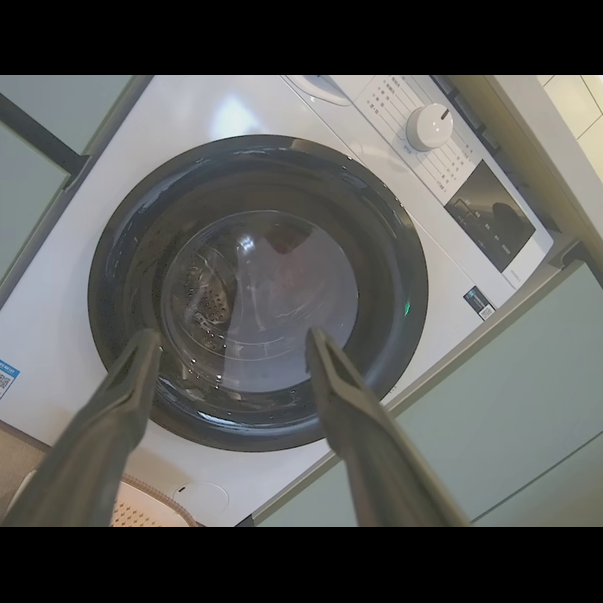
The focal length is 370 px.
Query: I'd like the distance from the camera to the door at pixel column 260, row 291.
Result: 57.0 centimetres
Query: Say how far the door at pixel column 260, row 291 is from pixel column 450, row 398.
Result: 40.6 centimetres
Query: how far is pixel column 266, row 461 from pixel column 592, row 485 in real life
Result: 77.7 centimetres
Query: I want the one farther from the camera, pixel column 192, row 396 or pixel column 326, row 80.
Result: pixel column 192, row 396
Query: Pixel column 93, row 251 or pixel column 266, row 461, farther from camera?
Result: pixel column 266, row 461
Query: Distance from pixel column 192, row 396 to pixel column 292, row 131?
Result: 41.6 centimetres
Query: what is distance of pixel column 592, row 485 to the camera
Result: 93.6 centimetres
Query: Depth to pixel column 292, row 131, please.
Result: 46.9 centimetres
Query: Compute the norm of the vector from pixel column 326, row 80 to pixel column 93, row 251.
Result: 37.6 centimetres
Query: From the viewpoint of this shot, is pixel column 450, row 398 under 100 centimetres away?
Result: yes
